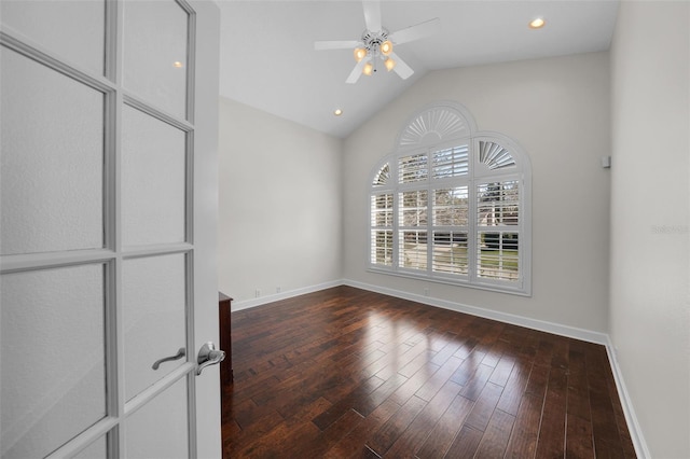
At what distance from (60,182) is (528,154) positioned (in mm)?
3994

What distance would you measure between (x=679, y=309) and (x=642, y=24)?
170 cm

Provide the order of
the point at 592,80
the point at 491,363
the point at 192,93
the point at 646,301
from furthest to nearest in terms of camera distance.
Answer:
the point at 592,80, the point at 491,363, the point at 646,301, the point at 192,93

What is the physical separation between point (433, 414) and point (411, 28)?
2.98 meters

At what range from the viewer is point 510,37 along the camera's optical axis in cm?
288

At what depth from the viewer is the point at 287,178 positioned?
448cm

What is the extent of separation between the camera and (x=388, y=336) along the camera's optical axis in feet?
9.78

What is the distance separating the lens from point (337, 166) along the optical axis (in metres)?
5.34

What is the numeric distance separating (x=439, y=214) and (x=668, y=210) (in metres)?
2.84

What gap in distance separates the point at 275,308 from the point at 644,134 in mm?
4056

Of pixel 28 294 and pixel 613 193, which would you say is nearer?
pixel 28 294

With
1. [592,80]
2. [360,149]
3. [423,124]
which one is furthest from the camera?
[360,149]

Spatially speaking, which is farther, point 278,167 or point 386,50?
point 278,167

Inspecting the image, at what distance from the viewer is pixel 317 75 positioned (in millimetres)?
3617

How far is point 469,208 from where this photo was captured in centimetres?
368

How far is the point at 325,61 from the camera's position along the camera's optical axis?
342 centimetres

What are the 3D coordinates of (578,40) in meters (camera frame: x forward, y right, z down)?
(2.73, 2.41, -1.95)

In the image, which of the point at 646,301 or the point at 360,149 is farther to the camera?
the point at 360,149

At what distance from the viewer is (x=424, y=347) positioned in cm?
273

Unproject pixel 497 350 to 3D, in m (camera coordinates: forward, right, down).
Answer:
(2.67, 1.54, 1.23)

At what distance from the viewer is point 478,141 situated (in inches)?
142

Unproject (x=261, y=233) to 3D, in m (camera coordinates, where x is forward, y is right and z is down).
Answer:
(4.16, -1.32, 0.06)

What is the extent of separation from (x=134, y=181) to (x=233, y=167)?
3.38 metres
